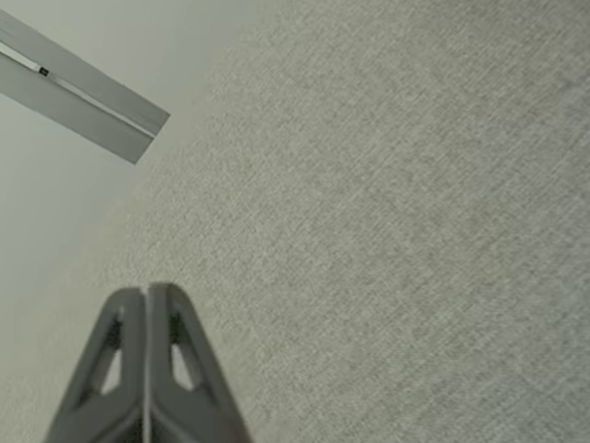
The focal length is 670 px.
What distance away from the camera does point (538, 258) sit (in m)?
0.19

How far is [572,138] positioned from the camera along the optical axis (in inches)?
7.90

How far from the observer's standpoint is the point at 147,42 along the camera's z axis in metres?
0.71

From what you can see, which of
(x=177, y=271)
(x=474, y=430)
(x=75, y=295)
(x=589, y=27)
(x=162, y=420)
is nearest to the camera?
(x=162, y=420)

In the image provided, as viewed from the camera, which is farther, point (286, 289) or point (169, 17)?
point (169, 17)

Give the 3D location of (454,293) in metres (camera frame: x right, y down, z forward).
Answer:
(0.043, 0.020, 0.204)

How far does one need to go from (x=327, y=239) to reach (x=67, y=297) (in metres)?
0.24

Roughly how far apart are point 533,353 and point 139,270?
21.8 centimetres

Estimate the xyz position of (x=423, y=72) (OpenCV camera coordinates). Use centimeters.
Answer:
(4.3, -5.1, 25.4)

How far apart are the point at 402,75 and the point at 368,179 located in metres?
0.04

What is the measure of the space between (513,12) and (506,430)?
0.13 metres

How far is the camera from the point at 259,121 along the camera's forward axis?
0.33m

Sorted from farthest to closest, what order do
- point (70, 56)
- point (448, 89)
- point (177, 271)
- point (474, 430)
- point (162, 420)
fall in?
point (70, 56) → point (177, 271) → point (448, 89) → point (474, 430) → point (162, 420)

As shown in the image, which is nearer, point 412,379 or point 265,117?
point 412,379

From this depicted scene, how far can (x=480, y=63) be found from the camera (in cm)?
23.7

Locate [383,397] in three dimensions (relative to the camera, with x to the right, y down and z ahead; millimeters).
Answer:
(25, 51, 204)

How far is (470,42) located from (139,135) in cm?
56.7

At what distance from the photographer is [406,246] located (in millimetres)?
223

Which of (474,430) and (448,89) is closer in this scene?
(474,430)

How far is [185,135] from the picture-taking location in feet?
1.31

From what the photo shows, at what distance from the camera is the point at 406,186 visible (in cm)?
23.5

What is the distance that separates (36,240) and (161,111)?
0.23 meters

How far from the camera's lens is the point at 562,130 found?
0.670 feet
